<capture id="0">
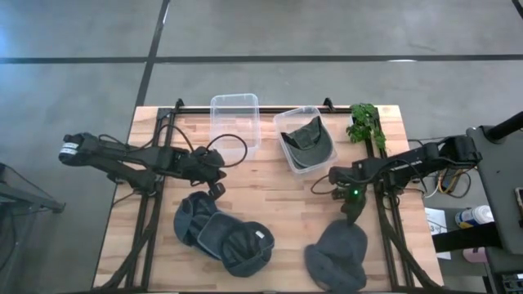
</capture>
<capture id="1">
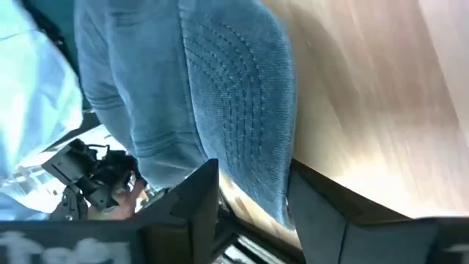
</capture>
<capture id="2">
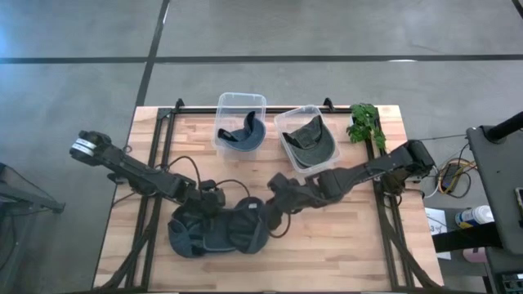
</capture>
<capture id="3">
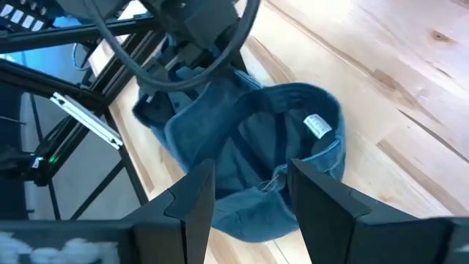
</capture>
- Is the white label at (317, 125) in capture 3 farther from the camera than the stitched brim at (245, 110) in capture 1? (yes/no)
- Yes
